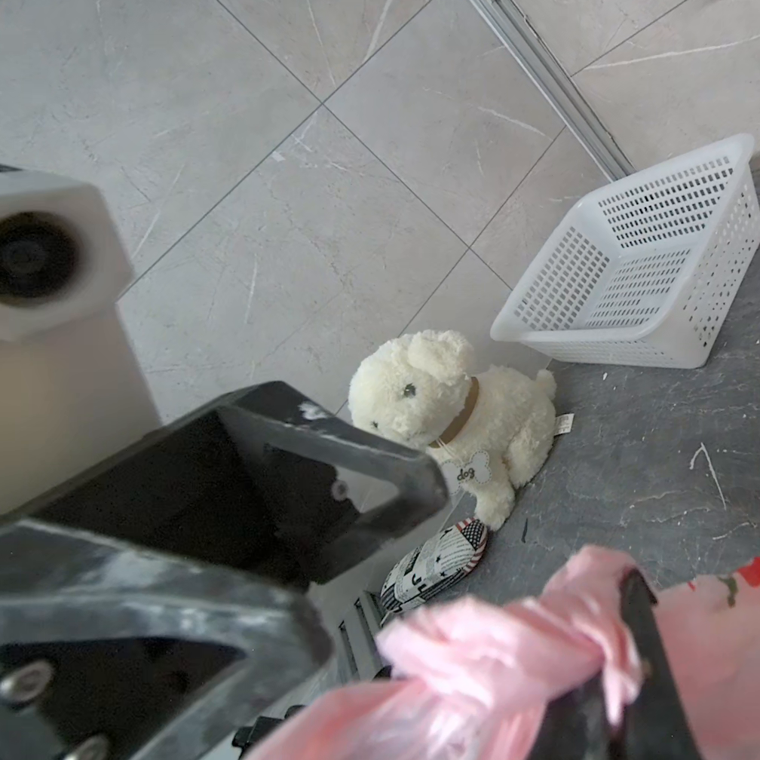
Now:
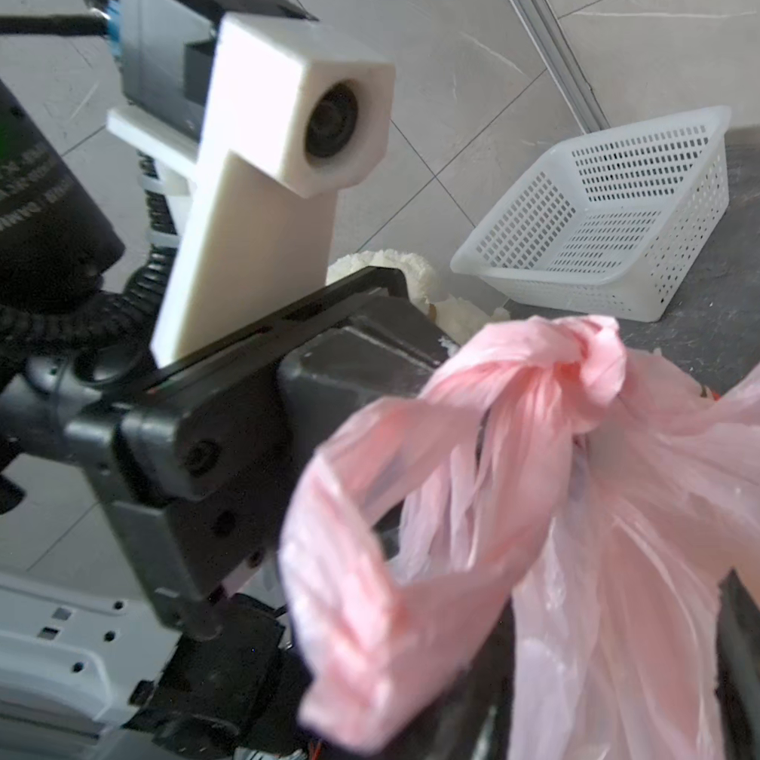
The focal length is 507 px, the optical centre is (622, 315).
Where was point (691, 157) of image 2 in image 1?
[718, 190]
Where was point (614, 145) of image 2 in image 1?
[639, 190]
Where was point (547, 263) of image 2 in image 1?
[586, 317]
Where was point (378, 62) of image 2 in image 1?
moved
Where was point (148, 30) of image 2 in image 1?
moved
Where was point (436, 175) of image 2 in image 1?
[471, 246]
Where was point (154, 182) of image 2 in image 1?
moved
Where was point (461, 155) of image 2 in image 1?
[493, 223]
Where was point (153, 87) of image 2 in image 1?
moved
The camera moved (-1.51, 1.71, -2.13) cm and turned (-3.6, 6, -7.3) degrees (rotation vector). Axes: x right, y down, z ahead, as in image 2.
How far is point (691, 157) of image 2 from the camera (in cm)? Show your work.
Same point in image 1: (718, 190)
Lens distortion: small, but non-square pixels can throw off triangulation
Depth ≈ 62.5 cm
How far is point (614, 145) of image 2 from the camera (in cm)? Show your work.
Same point in image 1: (639, 190)
Lens distortion: small, but non-square pixels can throw off triangulation
Depth ≈ 69.5 cm
